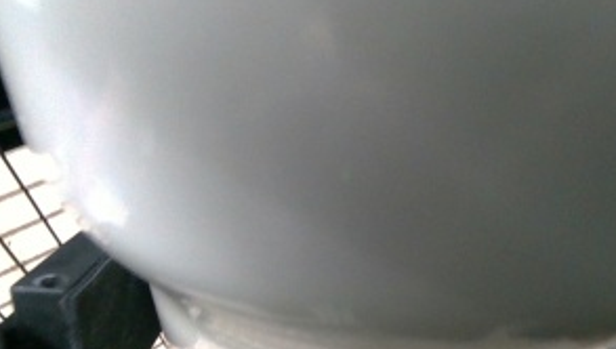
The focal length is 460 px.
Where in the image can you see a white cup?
(387, 114)

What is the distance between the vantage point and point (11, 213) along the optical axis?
0.349m

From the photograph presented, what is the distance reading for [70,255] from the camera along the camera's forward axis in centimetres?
7.2

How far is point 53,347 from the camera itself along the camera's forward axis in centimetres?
6.5

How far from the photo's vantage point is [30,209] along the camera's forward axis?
0.355 metres

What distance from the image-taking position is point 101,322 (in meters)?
0.070

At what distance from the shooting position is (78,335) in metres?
0.065

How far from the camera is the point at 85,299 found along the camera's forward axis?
6.5cm

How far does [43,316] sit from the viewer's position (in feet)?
0.209
